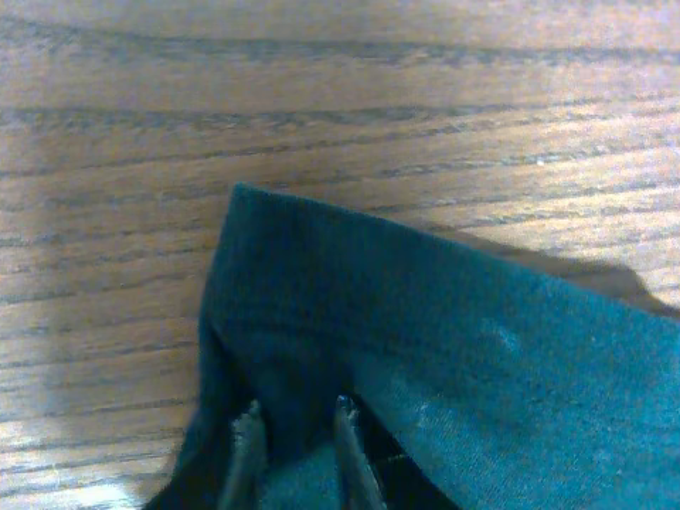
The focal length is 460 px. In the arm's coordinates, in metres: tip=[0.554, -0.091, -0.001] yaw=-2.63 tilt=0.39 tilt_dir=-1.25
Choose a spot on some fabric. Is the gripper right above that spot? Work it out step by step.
Fabric: pixel (556, 401)
Where the gripper would land: (294, 417)
Gap right in the image ≈ 0.057 m
Gap up in the image ≈ 0.002 m
Image right, in the arm's axes = (cos(yaw), sin(yaw)) = (cos(-2.63), sin(-2.63)) = (-0.872, -0.490)
Image up, in the arm's axes = (-sin(yaw), cos(yaw)) = (0.490, -0.872)
Move = gap right × image right + gap up × image up = 0.057 × (-0.872, -0.490) + 0.002 × (0.490, -0.872) = (-0.049, -0.030) m
New position = tip + move = (0.554, -0.091) + (-0.049, -0.030) = (0.505, -0.121) m
Length of the move = √((-0.049)² + (-0.030)²) = 0.057 m
Lined up (within 0.02 m)? 0.057 ≥ 0.02, so no
